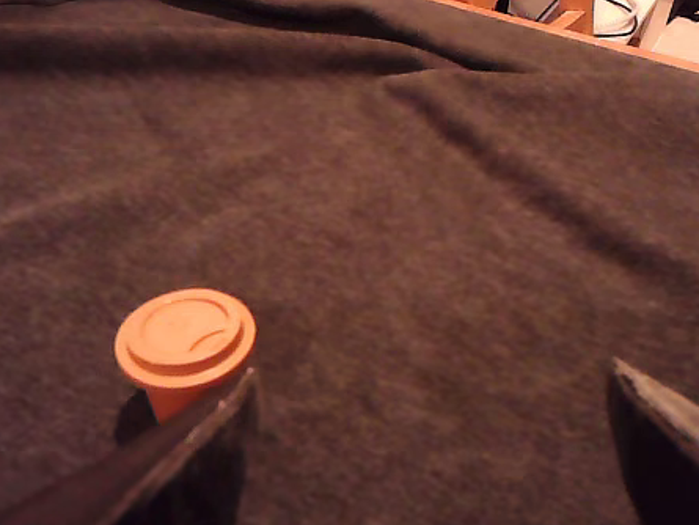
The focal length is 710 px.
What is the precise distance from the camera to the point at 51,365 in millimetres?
195

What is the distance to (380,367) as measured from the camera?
19.7cm

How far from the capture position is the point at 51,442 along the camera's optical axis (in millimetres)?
177

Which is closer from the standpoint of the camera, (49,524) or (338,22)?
(49,524)

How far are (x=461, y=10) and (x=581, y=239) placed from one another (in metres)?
0.184

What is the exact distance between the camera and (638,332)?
0.209 metres

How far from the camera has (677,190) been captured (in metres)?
0.258

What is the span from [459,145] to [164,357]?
163 millimetres

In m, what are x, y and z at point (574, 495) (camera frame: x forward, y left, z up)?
(0.169, -0.053, -0.055)

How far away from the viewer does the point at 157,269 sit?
224mm

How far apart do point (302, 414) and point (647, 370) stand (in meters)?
0.097

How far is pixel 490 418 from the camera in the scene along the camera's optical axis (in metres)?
0.185

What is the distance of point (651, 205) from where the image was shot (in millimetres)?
252

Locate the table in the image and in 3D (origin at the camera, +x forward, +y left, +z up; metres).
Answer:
[445, 209], at (0.252, -0.034, 0.019)

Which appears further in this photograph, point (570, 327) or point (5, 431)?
point (570, 327)

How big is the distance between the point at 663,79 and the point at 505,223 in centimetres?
12.1

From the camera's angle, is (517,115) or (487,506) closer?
(487,506)

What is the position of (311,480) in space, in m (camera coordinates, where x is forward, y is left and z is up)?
(0.171, 0.009, -0.051)
